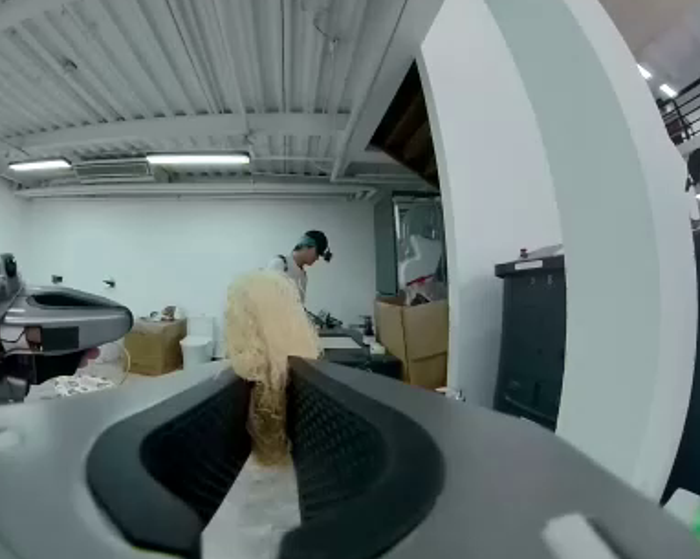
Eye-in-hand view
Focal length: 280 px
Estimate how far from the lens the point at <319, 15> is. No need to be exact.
51 in
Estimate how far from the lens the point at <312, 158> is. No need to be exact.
128 in
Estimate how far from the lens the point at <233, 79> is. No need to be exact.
67 in
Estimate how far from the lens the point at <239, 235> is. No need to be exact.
147 in
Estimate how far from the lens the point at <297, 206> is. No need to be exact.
155 in
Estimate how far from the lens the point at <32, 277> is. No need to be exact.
113 in
